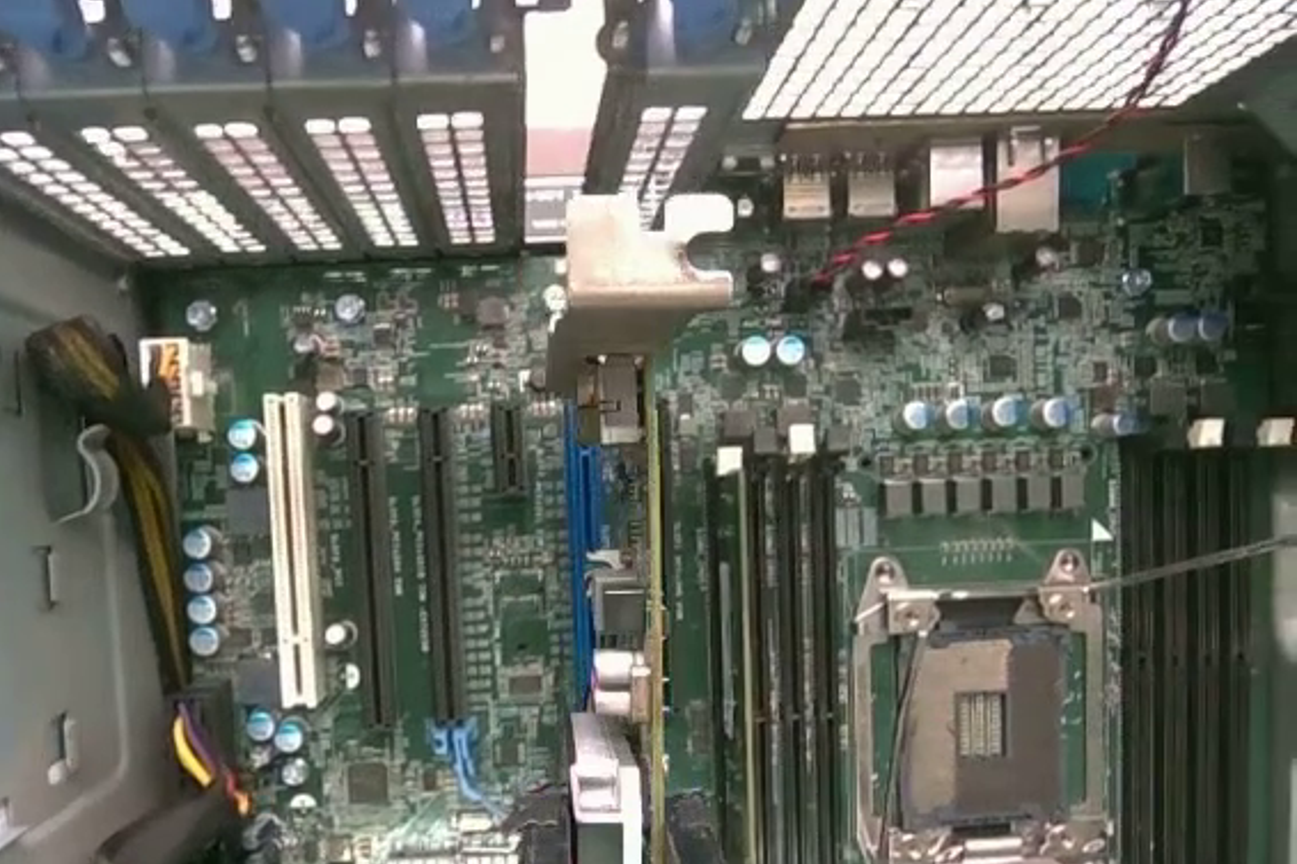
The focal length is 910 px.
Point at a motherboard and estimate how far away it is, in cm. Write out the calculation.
Pixel: (913, 448)
Edges: (203, 679), (1251, 607)
Size in pixels = sqrt((1251 - 203)**2 + (679 - 607)**2) = 1050 px
Actual size ~ 31.1 cm
Depth = focal length * actual size / size in pixels = 910 * 31.1 / 1050 = 27.0 cm
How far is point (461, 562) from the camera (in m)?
0.26
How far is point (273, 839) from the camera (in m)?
0.26
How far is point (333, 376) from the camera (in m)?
0.26
